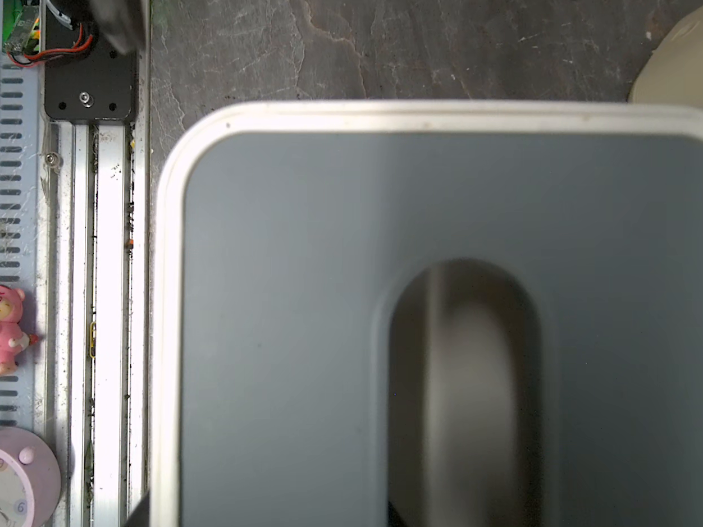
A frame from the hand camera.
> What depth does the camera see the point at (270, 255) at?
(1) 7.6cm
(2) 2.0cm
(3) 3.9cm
1
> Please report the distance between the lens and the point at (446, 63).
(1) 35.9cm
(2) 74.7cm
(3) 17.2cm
1
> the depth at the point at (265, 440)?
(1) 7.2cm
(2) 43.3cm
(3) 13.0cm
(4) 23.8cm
1
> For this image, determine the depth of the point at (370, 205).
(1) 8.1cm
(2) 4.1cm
1
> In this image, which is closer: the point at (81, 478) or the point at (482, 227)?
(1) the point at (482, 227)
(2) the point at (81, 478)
1
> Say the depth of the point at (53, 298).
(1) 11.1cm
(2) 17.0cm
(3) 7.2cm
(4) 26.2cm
4
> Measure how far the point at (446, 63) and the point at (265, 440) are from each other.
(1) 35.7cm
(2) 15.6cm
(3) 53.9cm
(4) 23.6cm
1
